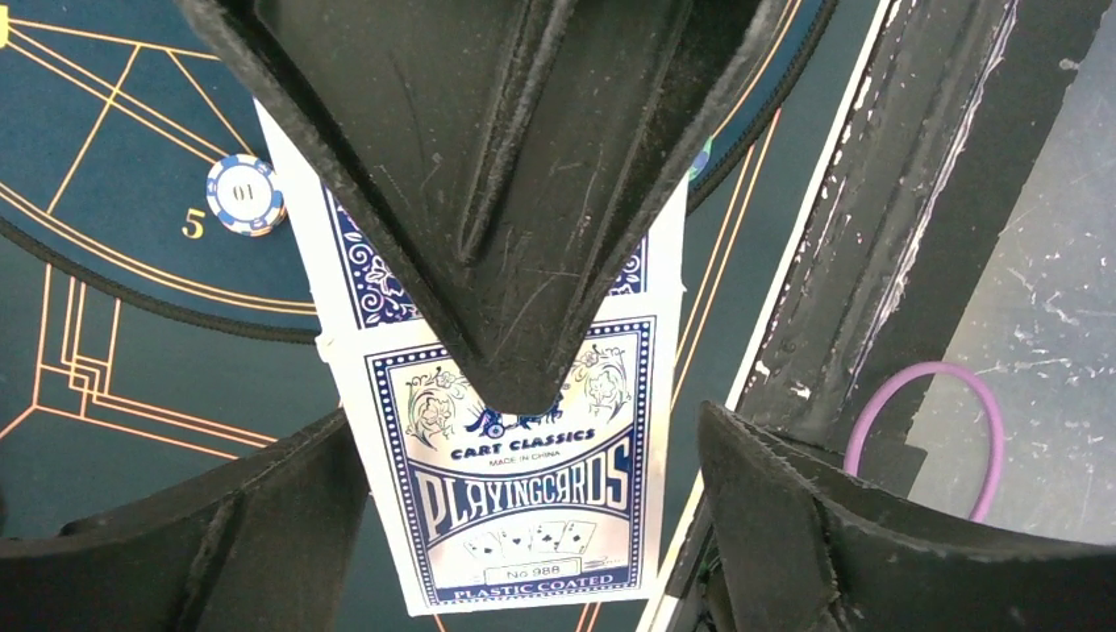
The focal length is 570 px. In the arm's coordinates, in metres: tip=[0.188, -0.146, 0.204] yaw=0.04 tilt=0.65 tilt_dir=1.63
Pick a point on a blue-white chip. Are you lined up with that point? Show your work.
Blue-white chip: at (242, 194)
Going straight down, the gripper lands at: (536, 413)
Offset right in the picture ≈ -0.166 m
Offset up in the picture ≈ 0.061 m
Picture right, in the arm's axes = (cos(yaw), sin(yaw)) = (cos(0.04), sin(0.04)) = (0.999, 0.040)
Picture up, in the arm's axes = (-sin(yaw), cos(yaw)) = (-0.040, 0.999)
Move = offset right * picture right + offset up * picture up = -0.166 * (0.999, 0.040) + 0.061 * (-0.040, 0.999) = (-0.168, 0.054) m
Goal = tip + move = (0.188, -0.146) + (-0.168, 0.054) = (0.020, -0.092) m
Length of the move = sqrt((-0.168)^2 + 0.054^2) = 0.176 m
Lined up (within 0.02 m)? 0.176 >= 0.02, so no
